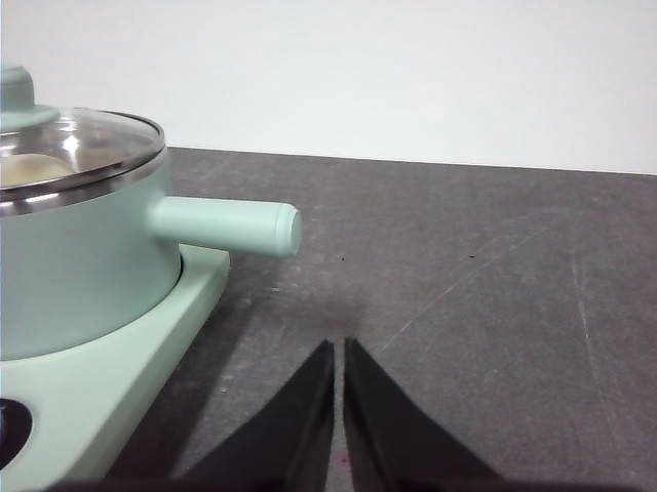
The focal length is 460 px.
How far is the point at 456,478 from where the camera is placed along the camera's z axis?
66 millimetres

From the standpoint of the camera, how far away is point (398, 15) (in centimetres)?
63.0

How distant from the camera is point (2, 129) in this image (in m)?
0.239

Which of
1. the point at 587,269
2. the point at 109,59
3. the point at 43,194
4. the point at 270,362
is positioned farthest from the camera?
the point at 109,59

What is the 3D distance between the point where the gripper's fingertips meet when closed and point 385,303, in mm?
267

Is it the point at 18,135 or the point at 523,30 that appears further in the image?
the point at 523,30

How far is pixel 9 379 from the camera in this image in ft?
0.743

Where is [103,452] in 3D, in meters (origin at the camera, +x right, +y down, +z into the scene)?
(-0.103, 0.093, 0.206)

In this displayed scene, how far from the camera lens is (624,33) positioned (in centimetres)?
60.5

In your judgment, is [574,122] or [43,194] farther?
[574,122]

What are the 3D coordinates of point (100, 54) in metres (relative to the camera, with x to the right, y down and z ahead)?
(-0.359, -0.289, 0.706)

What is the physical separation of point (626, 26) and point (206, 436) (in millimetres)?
686

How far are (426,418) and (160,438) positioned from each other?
231mm

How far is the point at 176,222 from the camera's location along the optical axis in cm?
26.0

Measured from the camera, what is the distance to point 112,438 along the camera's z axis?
0.213 meters

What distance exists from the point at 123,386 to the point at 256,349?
0.117m

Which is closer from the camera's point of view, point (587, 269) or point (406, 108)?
point (587, 269)

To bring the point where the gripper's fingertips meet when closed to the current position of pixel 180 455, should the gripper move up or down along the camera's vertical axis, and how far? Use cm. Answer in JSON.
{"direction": "down", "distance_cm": 8.7}

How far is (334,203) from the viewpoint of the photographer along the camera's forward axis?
0.570 metres

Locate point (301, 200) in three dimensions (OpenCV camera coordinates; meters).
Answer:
(-0.044, -0.055, 0.577)

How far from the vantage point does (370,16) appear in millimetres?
636

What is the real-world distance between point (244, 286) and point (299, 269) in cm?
5.5

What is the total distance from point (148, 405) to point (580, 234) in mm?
458

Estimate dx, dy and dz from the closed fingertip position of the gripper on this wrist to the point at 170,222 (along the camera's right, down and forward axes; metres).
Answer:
(-0.094, -0.042, 0.137)

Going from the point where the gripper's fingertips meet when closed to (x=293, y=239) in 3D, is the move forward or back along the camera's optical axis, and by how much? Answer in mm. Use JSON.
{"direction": "forward", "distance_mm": 132}

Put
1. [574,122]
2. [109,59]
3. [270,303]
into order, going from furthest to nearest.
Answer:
[109,59], [574,122], [270,303]

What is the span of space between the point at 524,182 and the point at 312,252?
35.2 centimetres
